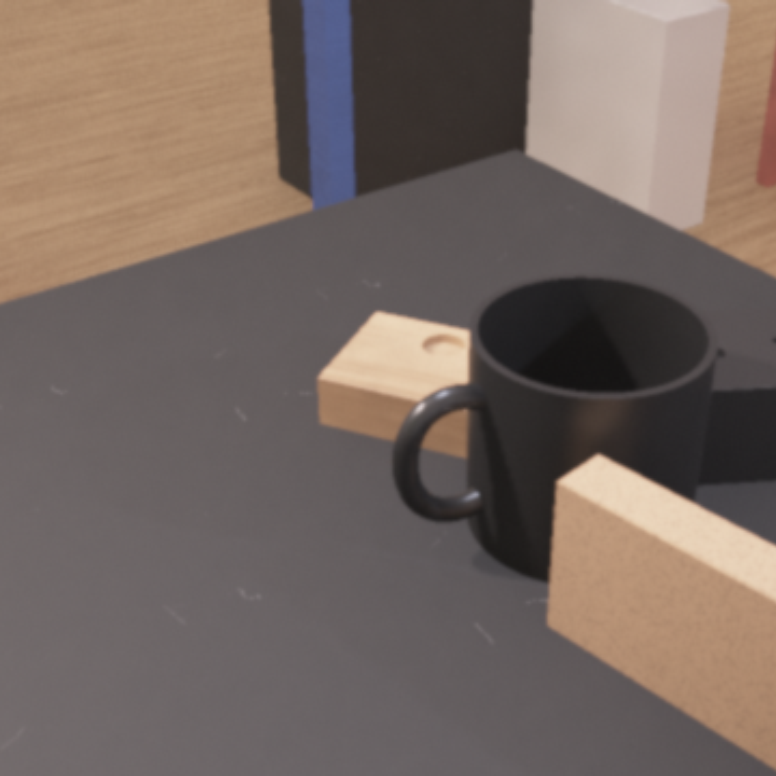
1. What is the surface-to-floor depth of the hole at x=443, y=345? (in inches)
about 0.2 in
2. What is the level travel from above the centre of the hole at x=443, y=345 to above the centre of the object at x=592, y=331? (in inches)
about 4.2 in
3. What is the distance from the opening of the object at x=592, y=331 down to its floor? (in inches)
about 3.2 in
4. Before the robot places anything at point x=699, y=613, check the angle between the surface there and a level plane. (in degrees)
about 90 degrees
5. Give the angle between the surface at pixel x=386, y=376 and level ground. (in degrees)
about 0 degrees
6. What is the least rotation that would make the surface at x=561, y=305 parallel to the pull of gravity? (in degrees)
about 0 degrees
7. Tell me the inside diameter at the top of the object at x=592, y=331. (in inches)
about 3.4 in
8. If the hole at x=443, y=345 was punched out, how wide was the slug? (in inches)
about 0.8 in
